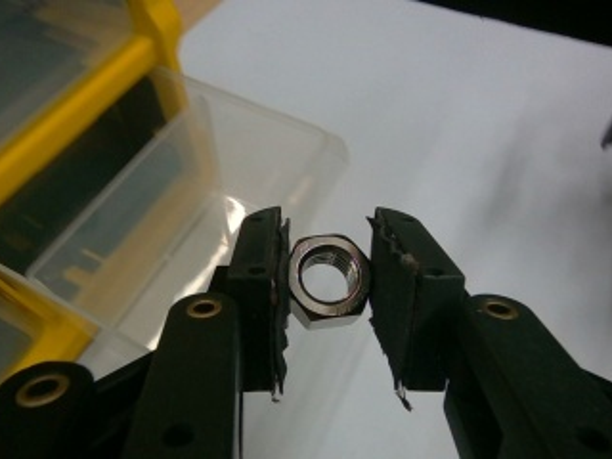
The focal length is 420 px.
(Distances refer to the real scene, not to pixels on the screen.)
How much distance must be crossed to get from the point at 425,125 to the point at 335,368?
20.6 cm

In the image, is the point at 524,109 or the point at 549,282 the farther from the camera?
the point at 524,109

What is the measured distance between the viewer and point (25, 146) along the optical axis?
154mm

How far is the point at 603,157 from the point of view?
318mm

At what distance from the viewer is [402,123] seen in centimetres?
33.3

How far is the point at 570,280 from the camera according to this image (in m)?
0.262

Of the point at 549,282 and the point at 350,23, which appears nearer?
the point at 549,282

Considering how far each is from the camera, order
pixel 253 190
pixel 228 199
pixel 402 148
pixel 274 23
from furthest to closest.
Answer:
pixel 274 23 → pixel 402 148 → pixel 228 199 → pixel 253 190

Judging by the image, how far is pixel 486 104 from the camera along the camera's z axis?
34.7cm

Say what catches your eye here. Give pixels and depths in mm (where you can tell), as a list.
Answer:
- pulled-out clear drawer [199, 192]
- steel hex nut [327, 282]: 257 mm

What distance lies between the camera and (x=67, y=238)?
157 millimetres

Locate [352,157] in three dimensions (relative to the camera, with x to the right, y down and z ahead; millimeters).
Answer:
(35, -54, 312)

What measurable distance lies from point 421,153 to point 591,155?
0.128 meters

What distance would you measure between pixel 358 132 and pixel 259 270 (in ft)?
0.874

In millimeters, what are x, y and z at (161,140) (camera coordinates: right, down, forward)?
(-66, -41, 187)

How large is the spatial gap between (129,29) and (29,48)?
43mm

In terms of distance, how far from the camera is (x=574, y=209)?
292 millimetres

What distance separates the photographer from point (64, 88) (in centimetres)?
16.6
